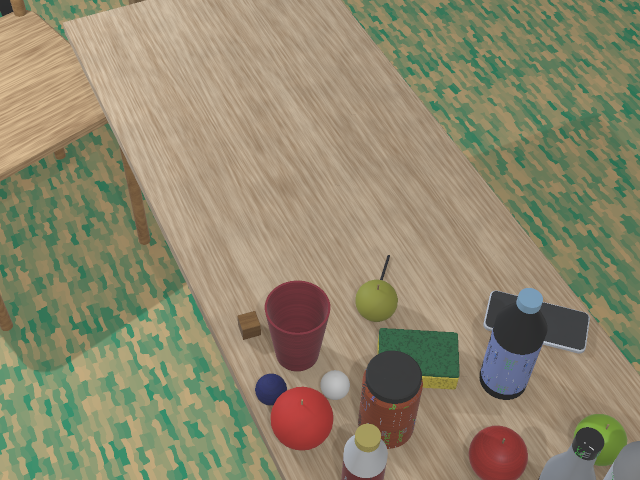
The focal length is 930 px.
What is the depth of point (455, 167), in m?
1.545
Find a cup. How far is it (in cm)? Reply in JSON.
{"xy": [297, 316], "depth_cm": 129.9}
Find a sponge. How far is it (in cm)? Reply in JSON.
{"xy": [427, 352], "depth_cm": 127.4}
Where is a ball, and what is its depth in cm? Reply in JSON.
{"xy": [335, 385], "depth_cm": 123.9}
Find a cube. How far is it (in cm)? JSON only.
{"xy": [249, 325], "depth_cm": 130.8}
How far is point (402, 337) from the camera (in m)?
1.288
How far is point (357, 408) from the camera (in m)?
1.260
